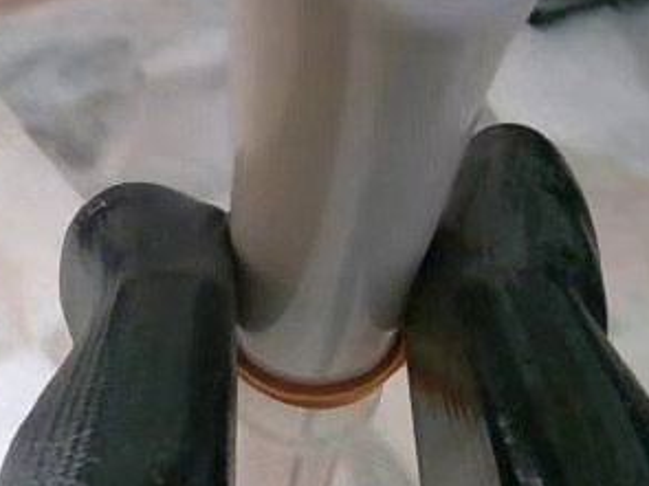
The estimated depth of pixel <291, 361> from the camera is 0.100 m.
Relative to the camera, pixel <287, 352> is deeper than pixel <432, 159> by 0.024 m.
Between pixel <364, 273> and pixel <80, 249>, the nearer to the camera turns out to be pixel <364, 273>.
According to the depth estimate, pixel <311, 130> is 0.071 m from the camera.
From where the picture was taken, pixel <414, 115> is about 0.069 m away.
